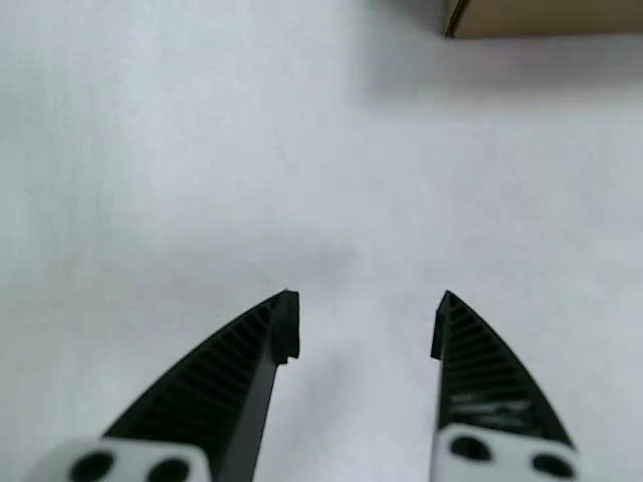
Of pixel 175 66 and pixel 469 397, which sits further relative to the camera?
pixel 175 66

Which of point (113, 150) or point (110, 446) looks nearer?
point (110, 446)

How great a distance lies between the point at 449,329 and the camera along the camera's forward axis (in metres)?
0.111

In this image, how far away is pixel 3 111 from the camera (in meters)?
0.172

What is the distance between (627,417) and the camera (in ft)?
0.513

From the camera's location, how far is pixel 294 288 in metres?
0.163

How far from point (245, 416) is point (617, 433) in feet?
0.453

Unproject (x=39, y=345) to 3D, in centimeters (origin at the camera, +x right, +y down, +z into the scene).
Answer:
(-10.3, 3.8, 16.6)

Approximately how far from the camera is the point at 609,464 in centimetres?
15.6

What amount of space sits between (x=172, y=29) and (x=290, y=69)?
4.8cm

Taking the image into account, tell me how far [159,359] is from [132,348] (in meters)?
0.011

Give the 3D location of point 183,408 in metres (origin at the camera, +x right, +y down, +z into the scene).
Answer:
(-0.027, 0.032, 0.087)

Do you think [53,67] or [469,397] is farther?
[53,67]

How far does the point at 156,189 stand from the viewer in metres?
0.168

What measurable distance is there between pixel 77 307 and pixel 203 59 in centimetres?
10.2

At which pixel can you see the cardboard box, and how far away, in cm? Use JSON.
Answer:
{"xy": [543, 15], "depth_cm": 15.1}

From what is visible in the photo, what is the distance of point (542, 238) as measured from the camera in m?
0.161

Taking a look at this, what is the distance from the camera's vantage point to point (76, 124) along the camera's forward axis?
170 mm
